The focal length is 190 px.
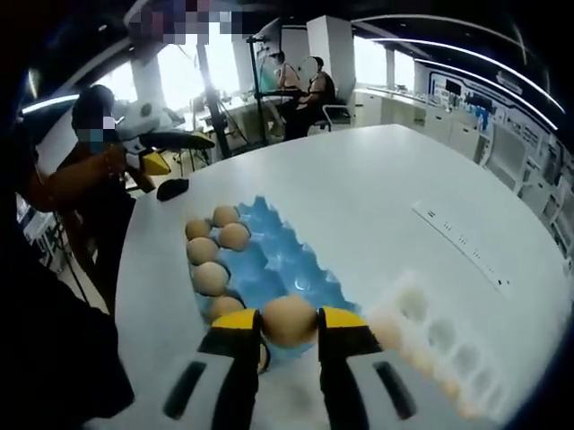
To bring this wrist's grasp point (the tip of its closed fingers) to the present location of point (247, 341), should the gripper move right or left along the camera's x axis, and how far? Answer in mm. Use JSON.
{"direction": "left", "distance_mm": 31}

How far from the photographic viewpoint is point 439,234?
0.255 meters

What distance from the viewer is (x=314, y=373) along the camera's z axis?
12.4 cm

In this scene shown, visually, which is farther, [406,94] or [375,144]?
[406,94]

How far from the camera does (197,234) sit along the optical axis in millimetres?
248

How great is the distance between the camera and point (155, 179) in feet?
7.539

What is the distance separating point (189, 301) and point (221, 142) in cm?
65.3

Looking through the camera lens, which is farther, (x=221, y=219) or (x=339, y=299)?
(x=221, y=219)

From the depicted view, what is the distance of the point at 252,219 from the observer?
10.81 inches

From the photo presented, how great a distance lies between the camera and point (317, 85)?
166.0cm

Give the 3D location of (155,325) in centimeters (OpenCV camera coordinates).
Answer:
(-18.7, 14.6, 18.2)

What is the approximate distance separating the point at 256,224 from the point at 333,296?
0.489ft

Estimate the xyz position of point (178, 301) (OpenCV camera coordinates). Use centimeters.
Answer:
(-15.6, 11.4, 21.4)

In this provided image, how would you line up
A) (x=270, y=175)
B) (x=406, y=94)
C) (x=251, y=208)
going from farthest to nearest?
(x=406, y=94), (x=270, y=175), (x=251, y=208)

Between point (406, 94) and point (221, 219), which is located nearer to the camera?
point (221, 219)

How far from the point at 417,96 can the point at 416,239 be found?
620.3 centimetres

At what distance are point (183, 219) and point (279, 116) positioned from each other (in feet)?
6.523

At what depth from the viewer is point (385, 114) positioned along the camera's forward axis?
2.417 metres

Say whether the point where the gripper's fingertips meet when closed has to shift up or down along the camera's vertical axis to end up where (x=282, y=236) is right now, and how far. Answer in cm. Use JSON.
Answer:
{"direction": "up", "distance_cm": 3.3}

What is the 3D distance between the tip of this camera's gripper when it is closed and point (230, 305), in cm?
8.2

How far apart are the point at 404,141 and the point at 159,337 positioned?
0.866 m

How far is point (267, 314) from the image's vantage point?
100 millimetres

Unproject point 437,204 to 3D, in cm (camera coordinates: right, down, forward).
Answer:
(31.3, -3.4, 31.1)

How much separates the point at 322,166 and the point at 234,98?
2.871 metres

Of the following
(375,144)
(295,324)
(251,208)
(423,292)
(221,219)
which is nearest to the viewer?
(295,324)

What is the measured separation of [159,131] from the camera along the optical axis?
0.244 meters

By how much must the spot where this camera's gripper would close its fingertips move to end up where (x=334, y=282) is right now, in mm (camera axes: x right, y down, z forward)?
(36, 10, 61)
